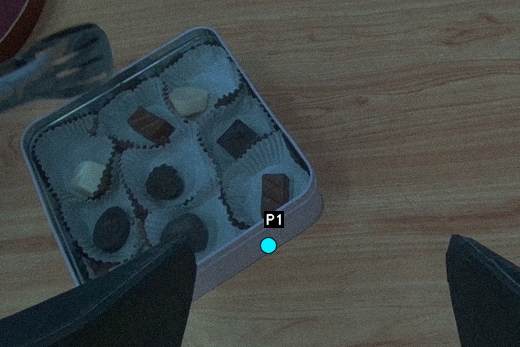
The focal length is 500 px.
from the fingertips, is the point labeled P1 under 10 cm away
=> no
